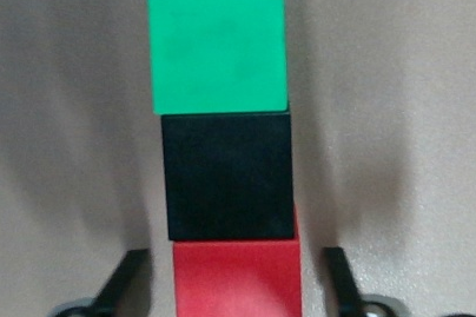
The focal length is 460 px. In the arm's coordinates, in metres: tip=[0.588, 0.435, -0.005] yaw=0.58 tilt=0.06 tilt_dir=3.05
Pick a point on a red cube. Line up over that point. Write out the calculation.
Red cube: pixel (238, 299)
Spot straight below the gripper: (235, 268)
Offset right in the picture ≈ 0.006 m
Offset up in the picture ≈ 0.013 m (measured in the arm's xy plane; from this camera angle, the point appears below the landing spot)
Picture right, in the arm's axes = (cos(yaw), sin(yaw)) = (cos(0.58), sin(0.58)) = (0.836, 0.548)
Picture up, in the arm's axes = (-sin(yaw), cos(yaw)) = (-0.548, 0.836)
Move = offset right × picture right + offset up × picture up = 0.006 × (0.836, 0.548) + 0.013 × (-0.548, 0.836) = (-0.002, 0.014) m
Goal = tip + move = (0.588, 0.435) + (-0.002, 0.014) = (0.586, 0.449) m
Length of the move = √((-0.002)² + 0.014²) = 0.014 m
Lined up already (within 0.02 m)? 0.014 < 0.02, so yes
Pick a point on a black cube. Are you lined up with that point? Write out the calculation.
Black cube: pixel (229, 174)
Spot straight below the gripper: (235, 268)
Offset right in the picture ≈ 0.004 m
Offset up in the picture ≈ 0.046 m
Picture right, in the arm's axes = (cos(yaw), sin(yaw)) = (cos(0.58), sin(0.58)) = (0.836, 0.548)
Picture up, in the arm's axes = (-sin(yaw), cos(yaw)) = (-0.548, 0.836)
Move = offset right × picture right + offset up × picture up = 0.004 × (0.836, 0.548) + 0.046 × (-0.548, 0.836) = (-0.022, 0.041) m
Goal = tip + move = (0.588, 0.435) + (-0.022, 0.041) = (0.566, 0.476) m
Length of the move = √((-0.022)² + 0.041²) = 0.047 m
Lined up (within 0.02 m)? 0.047 ≥ 0.02, so no
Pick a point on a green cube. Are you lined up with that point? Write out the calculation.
Green cube: pixel (217, 44)
Spot straight below the gripper: (235, 268)
Offset right in the picture ≈ 0.002 m
Offset up in the picture ≈ 0.079 m
Picture right, in the arm's axes = (cos(yaw), sin(yaw)) = (cos(0.58), sin(0.58)) = (0.836, 0.548)
Picture up, in the arm's axes = (-sin(yaw), cos(yaw)) = (-0.548, 0.836)
Move = offset right × picture right + offset up × picture up = 0.002 × (0.836, 0.548) + 0.079 × (-0.548, 0.836) = (-0.042, 0.067) m
Goal = tip + move = (0.588, 0.435) + (-0.042, 0.067) = (0.546, 0.502) m
Length of the move = √((-0.042)² + 0.067²) = 0.079 m
Lined up (within 0.02 m)? 0.079 ≥ 0.02, so no
